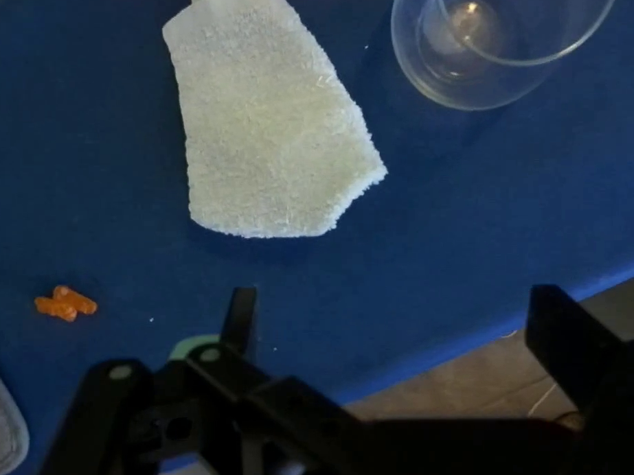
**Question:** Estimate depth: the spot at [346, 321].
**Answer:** Roughly 34.4 cm.

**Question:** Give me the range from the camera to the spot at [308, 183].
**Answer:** Somewhere near 30.8 cm.

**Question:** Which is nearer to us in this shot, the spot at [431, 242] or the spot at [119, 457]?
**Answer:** The closer one is the spot at [119, 457].

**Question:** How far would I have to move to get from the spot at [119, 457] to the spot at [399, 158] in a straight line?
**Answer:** Close to 26.3 cm.

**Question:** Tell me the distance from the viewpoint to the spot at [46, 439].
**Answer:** About 36.9 cm.

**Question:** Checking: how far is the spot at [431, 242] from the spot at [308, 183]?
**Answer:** ~9.0 cm

